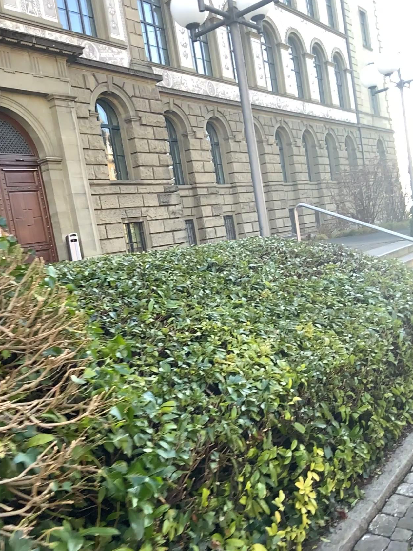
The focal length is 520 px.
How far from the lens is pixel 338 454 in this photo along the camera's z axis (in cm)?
279

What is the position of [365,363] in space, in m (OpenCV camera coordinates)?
(1.00, 0.55, 3.27)

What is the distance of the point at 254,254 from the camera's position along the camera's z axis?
4.30m

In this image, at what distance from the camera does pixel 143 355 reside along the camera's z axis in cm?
241

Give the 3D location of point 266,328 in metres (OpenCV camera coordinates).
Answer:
(0.35, 0.31, 3.02)

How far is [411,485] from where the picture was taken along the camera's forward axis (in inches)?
114

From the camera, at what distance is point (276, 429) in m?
2.40

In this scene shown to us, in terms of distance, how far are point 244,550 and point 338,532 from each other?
739 millimetres

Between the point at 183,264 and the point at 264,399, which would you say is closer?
the point at 264,399

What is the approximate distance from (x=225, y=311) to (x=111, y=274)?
0.72m

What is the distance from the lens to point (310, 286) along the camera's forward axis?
387cm

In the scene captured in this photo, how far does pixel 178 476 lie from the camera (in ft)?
6.46

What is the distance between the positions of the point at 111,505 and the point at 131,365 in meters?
0.64

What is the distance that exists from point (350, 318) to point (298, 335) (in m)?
0.65

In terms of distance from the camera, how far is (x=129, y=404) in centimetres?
177

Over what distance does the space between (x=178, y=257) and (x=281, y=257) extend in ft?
3.31

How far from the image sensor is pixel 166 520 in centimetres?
181

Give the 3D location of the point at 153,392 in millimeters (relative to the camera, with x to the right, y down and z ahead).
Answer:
(-218, 484, 2147)

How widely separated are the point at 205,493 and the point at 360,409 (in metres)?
1.39
